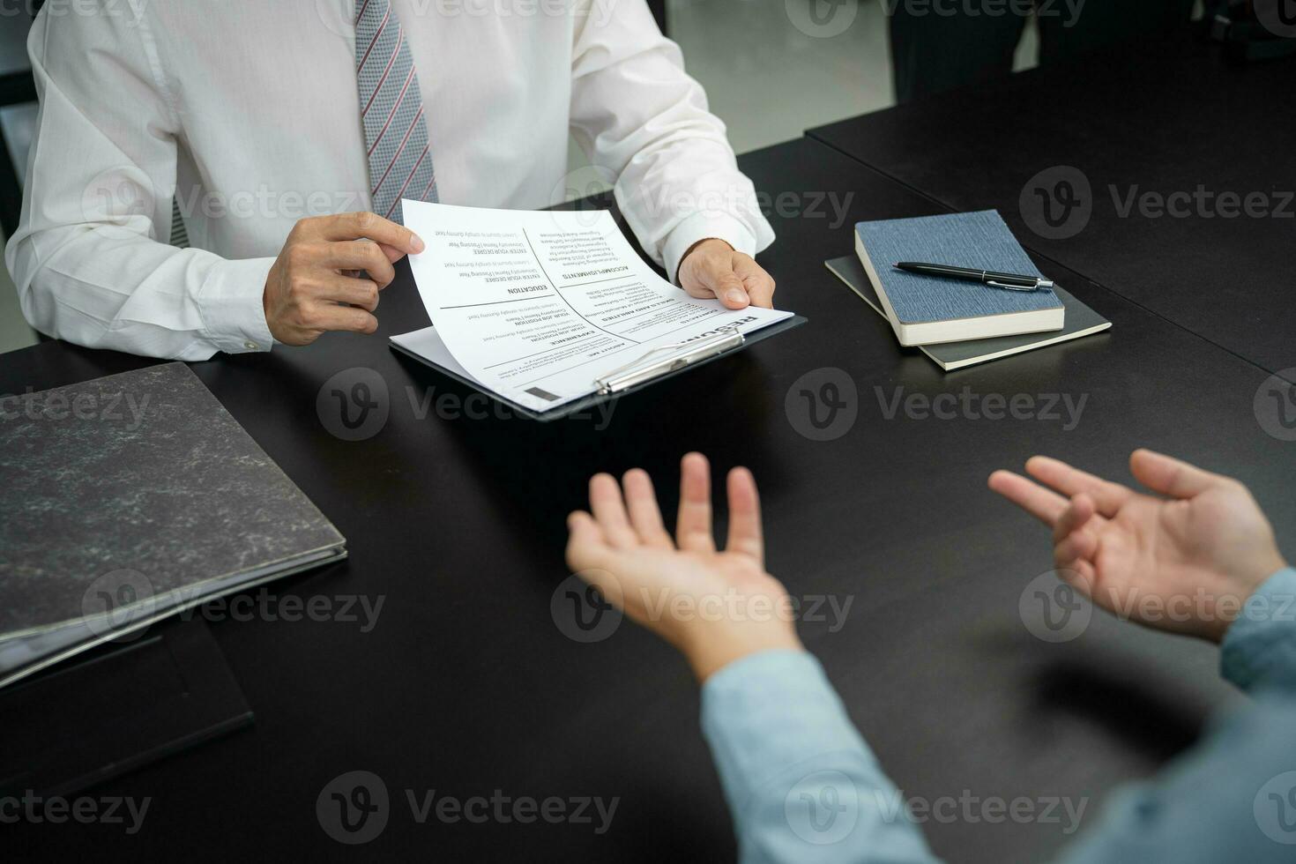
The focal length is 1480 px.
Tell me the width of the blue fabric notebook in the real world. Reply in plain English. 0.11 metres wide.
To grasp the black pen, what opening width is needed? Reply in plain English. It's about 0.01 metres across.
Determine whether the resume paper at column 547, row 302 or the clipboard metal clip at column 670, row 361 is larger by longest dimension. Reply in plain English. bigger is the resume paper
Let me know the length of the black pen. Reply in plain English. 0.14 metres end to end.
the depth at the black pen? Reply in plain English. It's 1.25 metres away.
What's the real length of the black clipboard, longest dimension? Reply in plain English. Estimated 0.31 metres.
